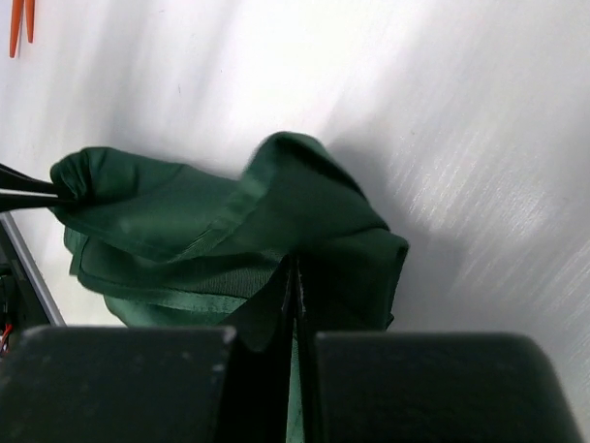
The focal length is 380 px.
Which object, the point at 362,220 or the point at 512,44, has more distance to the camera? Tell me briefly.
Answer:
The point at 362,220.
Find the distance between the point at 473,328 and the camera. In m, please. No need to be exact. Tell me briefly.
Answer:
Its depth is about 0.12 m.
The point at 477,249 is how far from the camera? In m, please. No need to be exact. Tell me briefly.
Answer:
0.11 m, roughly.
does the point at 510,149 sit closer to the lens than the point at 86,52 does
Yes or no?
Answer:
Yes
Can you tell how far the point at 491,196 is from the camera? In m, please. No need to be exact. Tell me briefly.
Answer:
Close to 0.11 m.
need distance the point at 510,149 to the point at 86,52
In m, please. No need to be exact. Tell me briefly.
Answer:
Straight line: 0.30 m.
